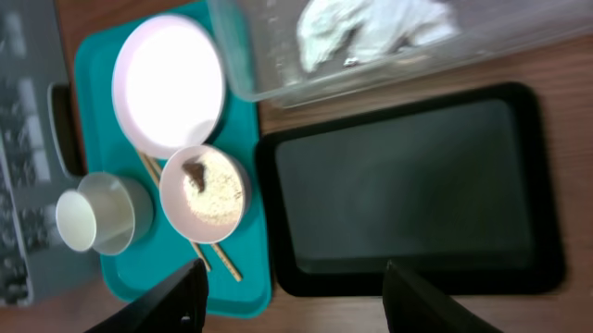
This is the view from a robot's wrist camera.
Operator: Once the photo is flipped top to bottom, which side of the frame holds the small bowl at <202, 232>, left or right?
Robot: left
Operator: Which way should the small bowl at <202, 232> slide to reach the farther side edge of the photo, right or left?
Robot: right
